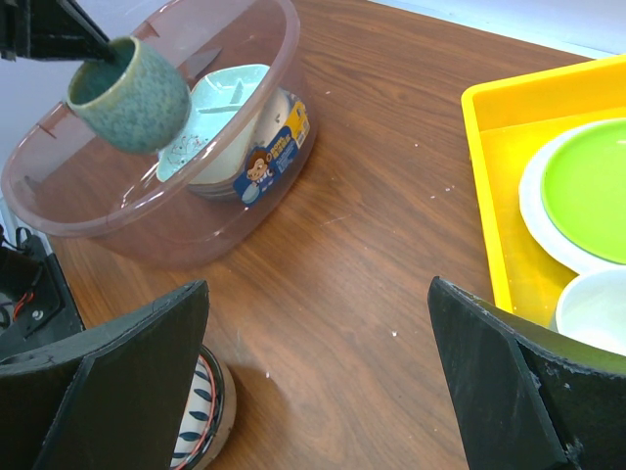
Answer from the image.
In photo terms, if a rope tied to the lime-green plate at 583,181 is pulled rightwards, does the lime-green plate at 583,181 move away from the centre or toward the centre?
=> Away from the centre
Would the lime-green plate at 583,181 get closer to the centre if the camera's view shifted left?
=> No
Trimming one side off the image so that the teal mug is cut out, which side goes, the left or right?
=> Left
